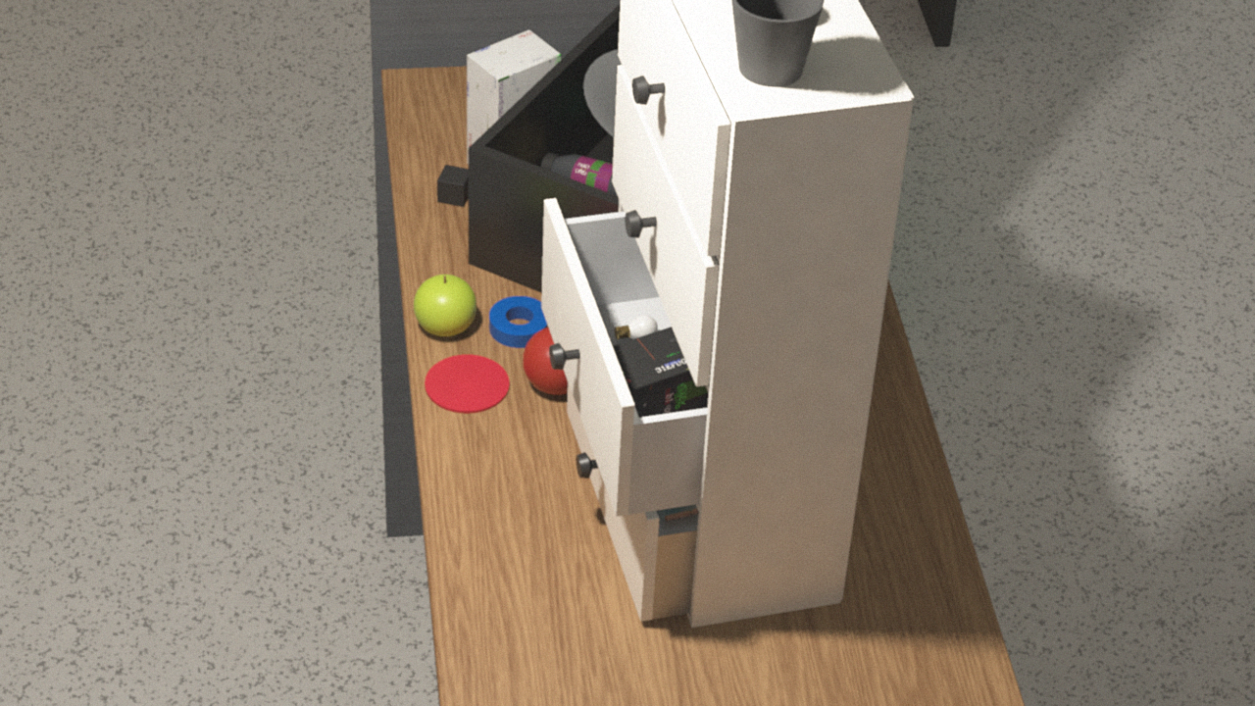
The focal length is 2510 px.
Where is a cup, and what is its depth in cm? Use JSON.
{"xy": [774, 38], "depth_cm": 212.5}
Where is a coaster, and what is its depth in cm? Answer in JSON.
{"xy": [467, 383], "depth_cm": 280.2}
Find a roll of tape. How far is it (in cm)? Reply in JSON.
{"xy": [515, 312], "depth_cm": 288.7}
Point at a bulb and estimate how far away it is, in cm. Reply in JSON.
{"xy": [636, 327], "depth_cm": 260.2}
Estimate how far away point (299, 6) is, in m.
4.988
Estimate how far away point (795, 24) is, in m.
2.115
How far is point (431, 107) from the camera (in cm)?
319.9
